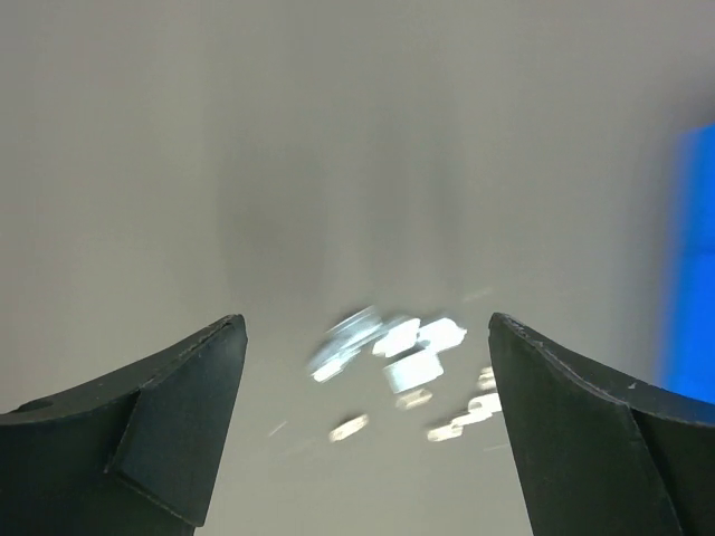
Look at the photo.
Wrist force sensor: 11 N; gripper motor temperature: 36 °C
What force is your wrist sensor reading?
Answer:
My wrist force sensor is reading 11 N.
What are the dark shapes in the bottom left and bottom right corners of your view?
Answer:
Your gripper's fingers
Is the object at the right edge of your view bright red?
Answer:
No, the object at the right edge is blue.
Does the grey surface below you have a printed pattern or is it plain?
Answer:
Plain, with faint reflections
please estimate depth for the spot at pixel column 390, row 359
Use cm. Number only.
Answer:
28.9
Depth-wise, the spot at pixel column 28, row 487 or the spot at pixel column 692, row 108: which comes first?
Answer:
spot at pixel column 28, row 487
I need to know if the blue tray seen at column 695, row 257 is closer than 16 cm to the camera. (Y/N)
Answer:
N
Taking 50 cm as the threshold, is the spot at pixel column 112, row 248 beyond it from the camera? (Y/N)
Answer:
N
